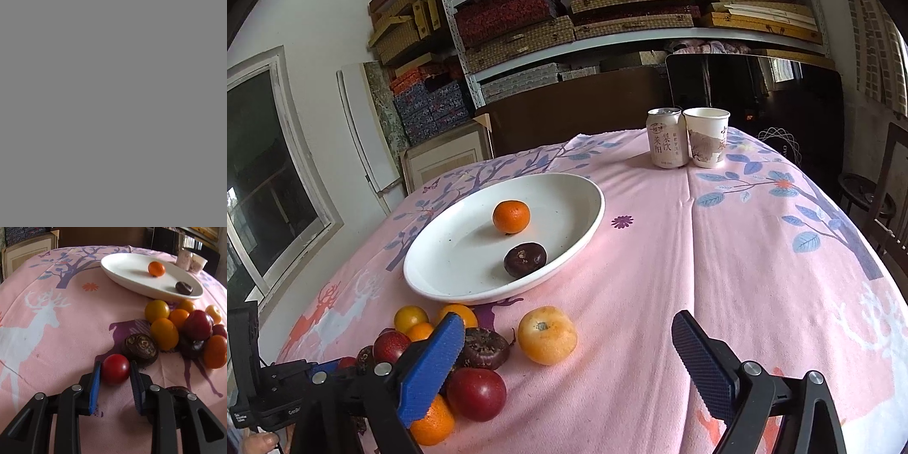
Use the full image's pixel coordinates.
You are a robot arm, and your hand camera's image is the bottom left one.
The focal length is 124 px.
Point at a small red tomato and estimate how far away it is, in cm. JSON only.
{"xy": [115, 371], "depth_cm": 10.4}
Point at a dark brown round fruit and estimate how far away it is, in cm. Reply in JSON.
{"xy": [140, 347], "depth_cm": 12.6}
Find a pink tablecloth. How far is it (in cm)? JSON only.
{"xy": [56, 342], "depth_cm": 14.2}
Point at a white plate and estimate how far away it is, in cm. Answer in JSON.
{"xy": [117, 266], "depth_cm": 28.5}
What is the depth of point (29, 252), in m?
0.738
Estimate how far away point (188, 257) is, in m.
0.359
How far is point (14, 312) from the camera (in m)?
0.161
